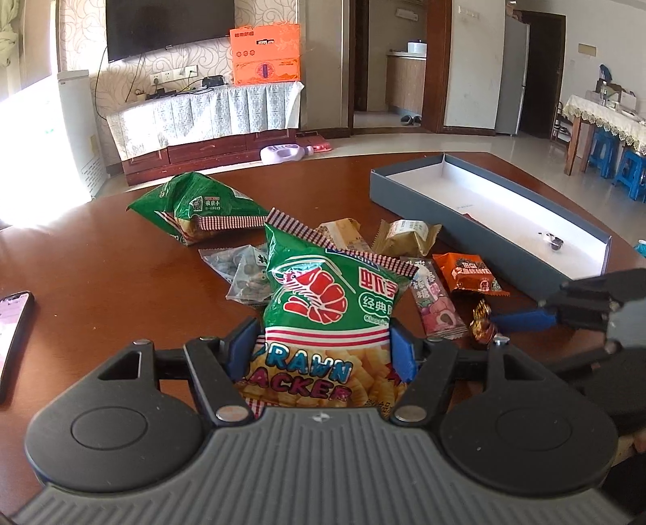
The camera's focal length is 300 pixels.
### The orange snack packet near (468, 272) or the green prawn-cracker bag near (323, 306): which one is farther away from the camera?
The orange snack packet

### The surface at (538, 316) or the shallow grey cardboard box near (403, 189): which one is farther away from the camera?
The shallow grey cardboard box near (403, 189)

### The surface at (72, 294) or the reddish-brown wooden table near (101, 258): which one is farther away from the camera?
The reddish-brown wooden table near (101, 258)

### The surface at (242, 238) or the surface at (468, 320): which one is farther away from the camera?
The surface at (242, 238)

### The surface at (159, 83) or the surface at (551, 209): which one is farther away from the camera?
The surface at (159, 83)

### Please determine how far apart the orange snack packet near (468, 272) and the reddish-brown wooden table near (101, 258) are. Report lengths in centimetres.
40.6 centimetres

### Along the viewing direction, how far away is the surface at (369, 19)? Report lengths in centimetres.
277.5 centimetres

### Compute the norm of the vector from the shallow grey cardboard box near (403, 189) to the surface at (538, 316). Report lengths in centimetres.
20.9 centimetres

